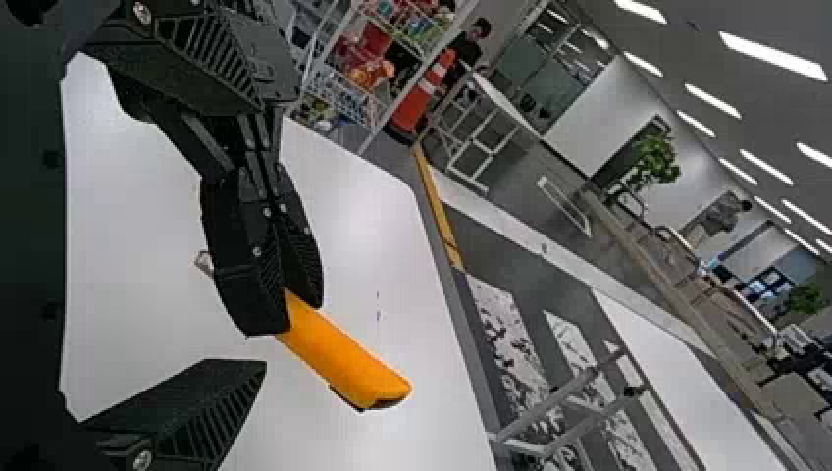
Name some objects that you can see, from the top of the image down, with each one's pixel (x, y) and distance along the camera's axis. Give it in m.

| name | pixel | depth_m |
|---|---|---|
| orange traffic cone | [403, 124] | 3.504 |
| white folding table | [140, 311] | 0.355 |

